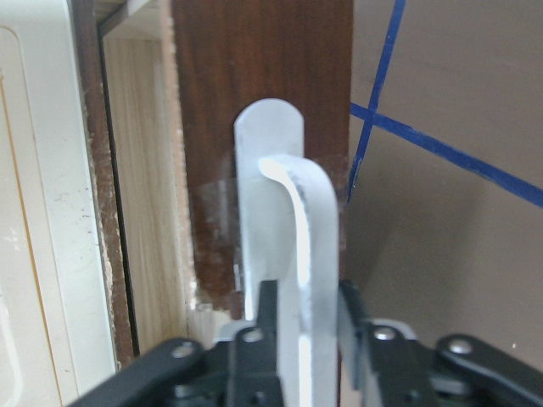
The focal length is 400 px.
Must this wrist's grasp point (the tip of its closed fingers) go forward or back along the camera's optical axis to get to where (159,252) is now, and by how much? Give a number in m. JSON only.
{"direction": "forward", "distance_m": 0.120}

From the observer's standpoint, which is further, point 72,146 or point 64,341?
point 64,341

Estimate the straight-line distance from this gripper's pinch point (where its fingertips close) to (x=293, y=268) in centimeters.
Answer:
1.3

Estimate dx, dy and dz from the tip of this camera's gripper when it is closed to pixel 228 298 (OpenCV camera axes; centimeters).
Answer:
(-3.1, 0.0, 0.0)

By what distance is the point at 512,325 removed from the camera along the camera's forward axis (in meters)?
0.25

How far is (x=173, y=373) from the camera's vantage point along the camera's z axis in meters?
0.10

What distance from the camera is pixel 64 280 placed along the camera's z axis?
255mm

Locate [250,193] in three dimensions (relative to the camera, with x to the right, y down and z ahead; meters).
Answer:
(-0.010, -0.003, 0.151)

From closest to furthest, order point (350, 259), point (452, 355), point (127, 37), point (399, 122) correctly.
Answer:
point (452, 355), point (127, 37), point (399, 122), point (350, 259)

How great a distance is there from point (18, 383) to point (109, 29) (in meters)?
0.23

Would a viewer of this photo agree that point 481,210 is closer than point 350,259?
Yes

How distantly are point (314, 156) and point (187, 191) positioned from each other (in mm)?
51

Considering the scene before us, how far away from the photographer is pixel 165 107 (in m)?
0.26

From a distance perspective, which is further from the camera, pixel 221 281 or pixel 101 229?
pixel 101 229

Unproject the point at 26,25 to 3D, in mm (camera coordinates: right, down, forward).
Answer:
(-134, -94, 210)

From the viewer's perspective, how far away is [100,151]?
0.789 feet

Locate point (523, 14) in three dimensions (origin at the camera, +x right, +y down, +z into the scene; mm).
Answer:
(133, -102, 213)

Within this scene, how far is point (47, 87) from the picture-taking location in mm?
222

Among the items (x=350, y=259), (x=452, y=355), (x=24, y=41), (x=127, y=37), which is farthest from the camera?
(x=350, y=259)

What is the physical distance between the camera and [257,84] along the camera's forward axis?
0.463 ft

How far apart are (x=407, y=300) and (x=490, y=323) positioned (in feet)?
0.22

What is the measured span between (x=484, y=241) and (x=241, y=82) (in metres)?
0.20

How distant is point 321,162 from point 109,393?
0.351 ft

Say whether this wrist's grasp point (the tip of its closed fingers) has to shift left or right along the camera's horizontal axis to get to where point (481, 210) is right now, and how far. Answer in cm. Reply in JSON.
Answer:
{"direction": "right", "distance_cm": 11.8}

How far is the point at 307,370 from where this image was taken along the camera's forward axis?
14.9 centimetres

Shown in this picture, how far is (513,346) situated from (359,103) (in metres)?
0.20

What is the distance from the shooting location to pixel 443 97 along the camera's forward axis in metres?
0.26
